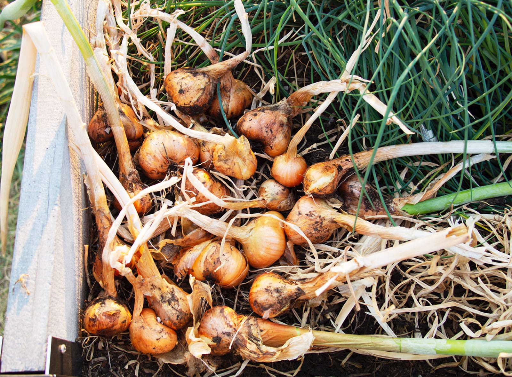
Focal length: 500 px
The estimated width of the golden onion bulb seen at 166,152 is 62 mm.
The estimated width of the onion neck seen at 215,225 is 15 mm.
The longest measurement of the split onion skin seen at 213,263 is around 69 mm.
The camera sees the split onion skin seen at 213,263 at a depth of 484 mm.
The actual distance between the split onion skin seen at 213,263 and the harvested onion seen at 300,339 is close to 108 mm.
